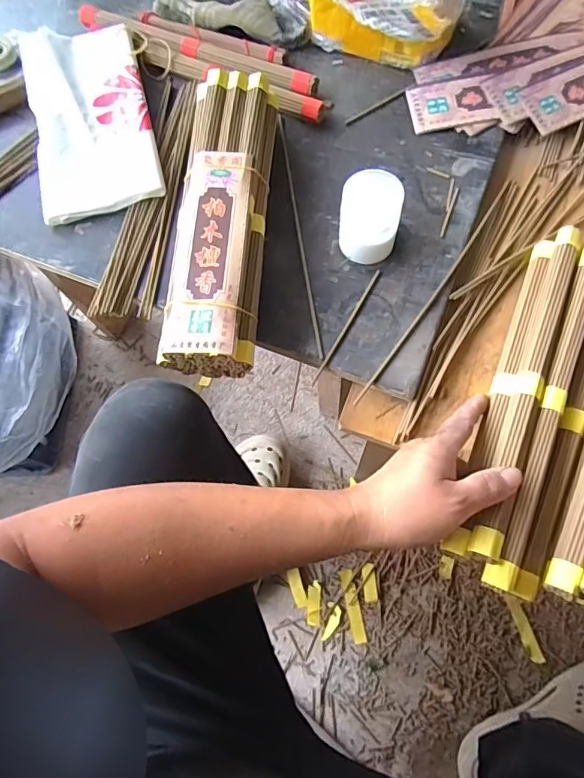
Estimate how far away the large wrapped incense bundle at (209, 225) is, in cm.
46.4
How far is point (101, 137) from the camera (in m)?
0.523
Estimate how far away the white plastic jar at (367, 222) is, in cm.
44.7
